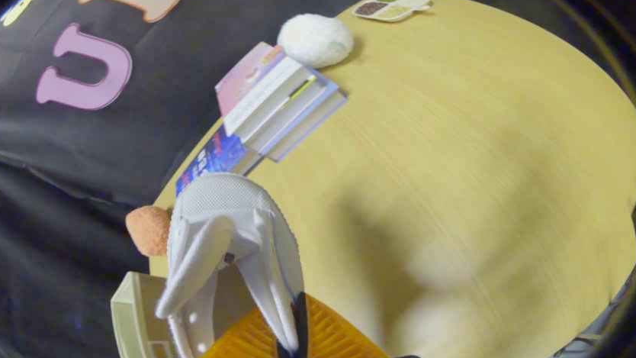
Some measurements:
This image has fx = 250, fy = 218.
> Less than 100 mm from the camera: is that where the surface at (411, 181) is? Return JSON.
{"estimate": false}
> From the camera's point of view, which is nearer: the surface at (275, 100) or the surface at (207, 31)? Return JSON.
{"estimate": "surface at (275, 100)"}
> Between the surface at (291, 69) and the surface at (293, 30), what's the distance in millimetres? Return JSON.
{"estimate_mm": 122}
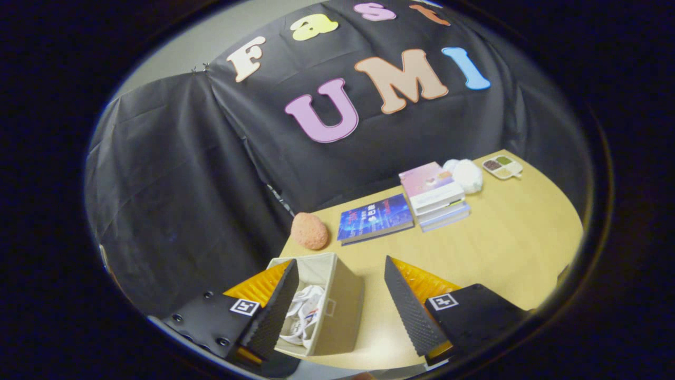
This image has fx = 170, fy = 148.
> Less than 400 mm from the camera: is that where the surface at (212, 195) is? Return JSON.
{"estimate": false}
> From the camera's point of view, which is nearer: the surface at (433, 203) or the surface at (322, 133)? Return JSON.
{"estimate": "surface at (433, 203)"}
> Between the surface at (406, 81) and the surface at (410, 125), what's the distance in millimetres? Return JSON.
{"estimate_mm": 262}
